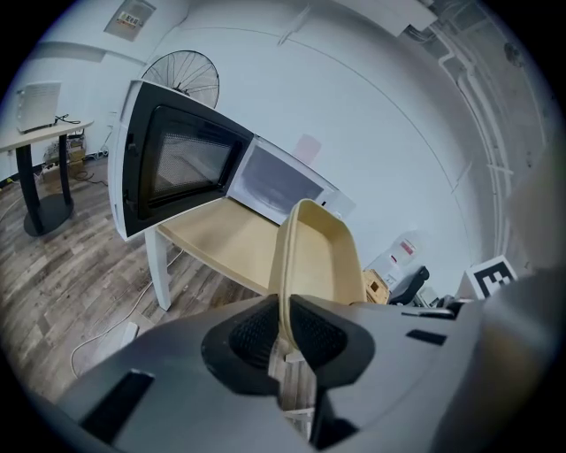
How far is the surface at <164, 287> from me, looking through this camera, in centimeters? Somewhere near 48.4 centimeters.
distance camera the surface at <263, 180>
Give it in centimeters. Maybe 48.9 centimeters.
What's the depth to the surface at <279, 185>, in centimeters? That's 49.3 centimeters.
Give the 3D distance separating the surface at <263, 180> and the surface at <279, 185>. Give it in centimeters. 6.6 centimeters or so.
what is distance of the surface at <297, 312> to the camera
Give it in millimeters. It's about 94 millimeters away.
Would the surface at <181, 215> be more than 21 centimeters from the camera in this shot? yes
